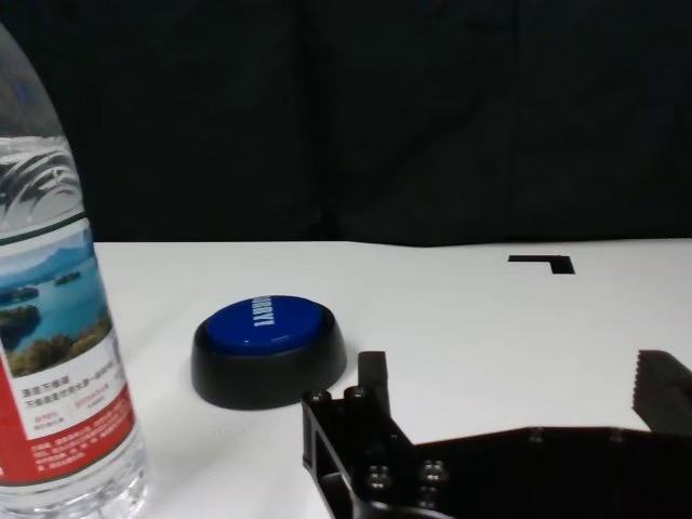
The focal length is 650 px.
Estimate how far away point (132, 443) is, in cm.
26.3
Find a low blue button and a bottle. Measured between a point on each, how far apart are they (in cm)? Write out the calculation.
Low blue button: at (267, 324), depth ≈ 34.4 cm
Bottle: at (72, 456), depth ≈ 23.7 cm
Difference across the image ≈ 6.7 cm
Depth difference = 34.4 - 23.7 = 10.7 cm
Total distance = √(difference across the image² + depth difference²) = √(6.7² + 10.7²) = 12.6 cm
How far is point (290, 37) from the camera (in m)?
0.548
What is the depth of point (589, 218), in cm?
53.8
